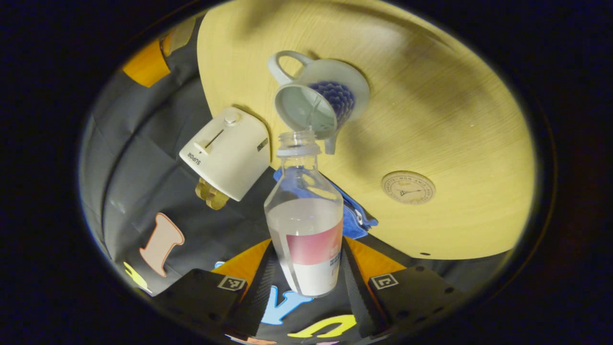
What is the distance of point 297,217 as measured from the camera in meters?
0.09

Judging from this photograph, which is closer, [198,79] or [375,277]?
[375,277]

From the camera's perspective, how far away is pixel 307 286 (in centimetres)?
10.4

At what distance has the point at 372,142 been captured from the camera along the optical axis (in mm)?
198

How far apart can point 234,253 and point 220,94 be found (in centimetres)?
53.0

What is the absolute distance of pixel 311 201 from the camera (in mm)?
94

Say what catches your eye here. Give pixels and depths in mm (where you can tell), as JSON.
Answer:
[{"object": "white teapot", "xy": [318, 103]}, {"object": "round wooden coaster", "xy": [408, 188], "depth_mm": 224}, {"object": "clear water bottle", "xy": [306, 225]}]

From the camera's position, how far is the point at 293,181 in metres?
0.10

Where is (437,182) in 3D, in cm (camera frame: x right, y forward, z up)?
(20.2, 17.2, -1.1)

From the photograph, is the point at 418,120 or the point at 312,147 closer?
the point at 312,147

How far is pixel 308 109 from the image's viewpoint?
0.16 m

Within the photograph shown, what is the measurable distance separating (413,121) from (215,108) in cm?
52.2

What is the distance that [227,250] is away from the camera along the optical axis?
1.211 ft

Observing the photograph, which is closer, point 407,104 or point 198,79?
point 407,104

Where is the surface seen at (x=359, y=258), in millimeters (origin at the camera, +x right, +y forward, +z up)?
(39, 91, -68)

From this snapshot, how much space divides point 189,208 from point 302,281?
0.43 meters

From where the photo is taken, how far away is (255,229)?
42.1cm
